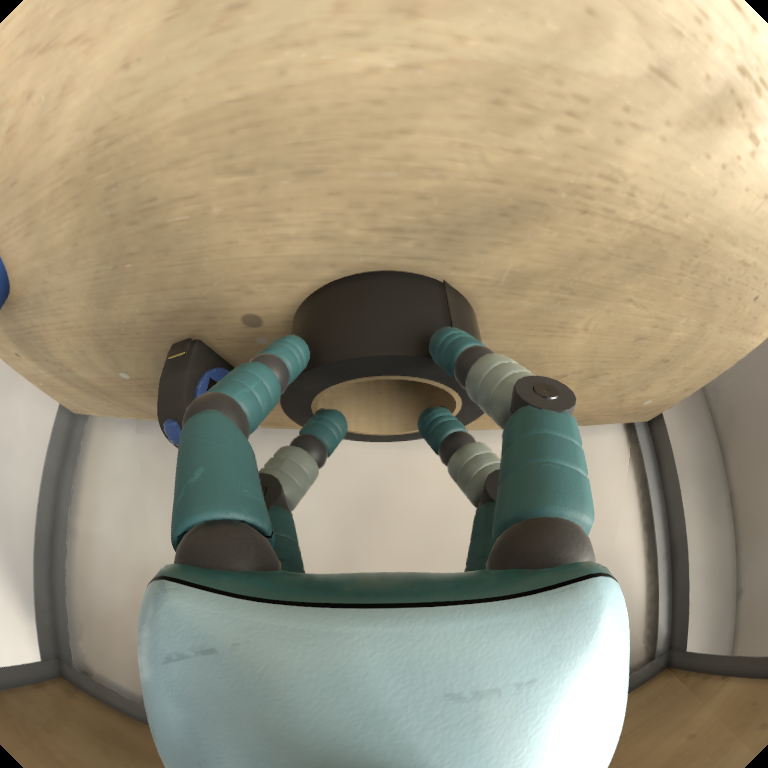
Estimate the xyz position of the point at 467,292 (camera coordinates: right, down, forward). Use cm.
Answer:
(4.4, -4.8, 15.7)

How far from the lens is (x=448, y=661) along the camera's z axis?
0.023m

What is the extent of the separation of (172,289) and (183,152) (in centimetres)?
8.3

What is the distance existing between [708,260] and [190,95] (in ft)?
0.881

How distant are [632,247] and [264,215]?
177 millimetres

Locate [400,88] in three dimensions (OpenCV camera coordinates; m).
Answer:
(0.005, -0.092, 0.069)

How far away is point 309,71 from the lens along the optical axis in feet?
0.202

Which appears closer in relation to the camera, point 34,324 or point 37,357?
point 34,324

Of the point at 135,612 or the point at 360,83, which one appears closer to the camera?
the point at 360,83

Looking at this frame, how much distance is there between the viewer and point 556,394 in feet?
0.239

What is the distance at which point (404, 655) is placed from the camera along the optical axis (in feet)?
0.077

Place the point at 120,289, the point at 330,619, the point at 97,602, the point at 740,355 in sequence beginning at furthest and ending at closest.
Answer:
the point at 97,602, the point at 740,355, the point at 120,289, the point at 330,619

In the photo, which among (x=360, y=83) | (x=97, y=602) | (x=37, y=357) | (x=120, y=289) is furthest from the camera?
(x=97, y=602)

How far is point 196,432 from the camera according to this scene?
0.202 ft

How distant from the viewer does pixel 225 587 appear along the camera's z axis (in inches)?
1.20

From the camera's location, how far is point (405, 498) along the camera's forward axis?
34.1 centimetres

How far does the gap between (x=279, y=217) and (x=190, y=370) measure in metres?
0.114

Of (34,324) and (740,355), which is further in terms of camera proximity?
(740,355)

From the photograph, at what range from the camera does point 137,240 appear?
0.109 meters

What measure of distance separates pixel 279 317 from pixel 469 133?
0.135 metres

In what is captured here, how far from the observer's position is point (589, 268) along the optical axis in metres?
0.135

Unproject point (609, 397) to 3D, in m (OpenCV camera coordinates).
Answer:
(0.248, 0.015, 0.288)

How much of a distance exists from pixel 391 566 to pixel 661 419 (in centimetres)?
44.6
